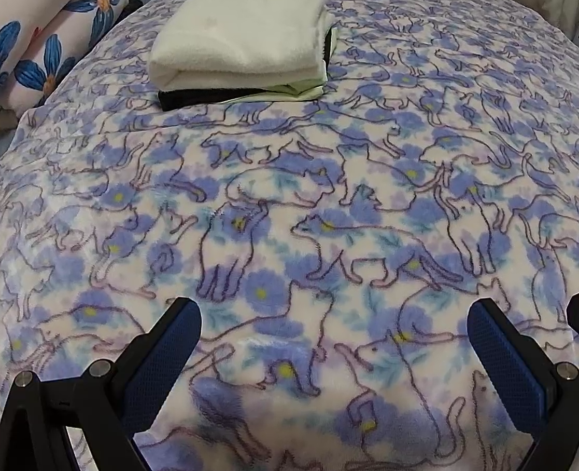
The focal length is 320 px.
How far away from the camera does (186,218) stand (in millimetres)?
324

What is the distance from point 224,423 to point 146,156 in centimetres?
32.8

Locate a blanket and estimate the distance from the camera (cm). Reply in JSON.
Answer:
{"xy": [332, 180], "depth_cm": 34.4}

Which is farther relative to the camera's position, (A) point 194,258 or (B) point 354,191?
(B) point 354,191

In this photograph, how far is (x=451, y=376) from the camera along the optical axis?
8.28 inches

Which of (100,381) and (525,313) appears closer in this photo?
(100,381)

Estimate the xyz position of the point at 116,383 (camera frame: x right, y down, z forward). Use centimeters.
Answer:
(-4.9, 4.1, 7.3)

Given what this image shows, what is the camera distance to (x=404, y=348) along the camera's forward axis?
9.13 inches

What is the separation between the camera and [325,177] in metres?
0.346

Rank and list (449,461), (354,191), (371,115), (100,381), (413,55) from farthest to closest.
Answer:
(413,55) → (371,115) → (354,191) → (449,461) → (100,381)

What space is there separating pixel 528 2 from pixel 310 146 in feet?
4.526

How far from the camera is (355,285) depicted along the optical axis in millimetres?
270

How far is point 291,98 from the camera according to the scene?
1.421 feet

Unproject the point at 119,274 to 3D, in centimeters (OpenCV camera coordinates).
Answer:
(-17.2, 4.2, 28.9)

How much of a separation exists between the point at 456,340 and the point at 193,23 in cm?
55.3

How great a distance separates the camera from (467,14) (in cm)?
62.8

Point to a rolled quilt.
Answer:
(21, 30)

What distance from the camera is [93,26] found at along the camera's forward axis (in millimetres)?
614

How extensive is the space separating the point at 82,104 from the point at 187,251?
432 millimetres
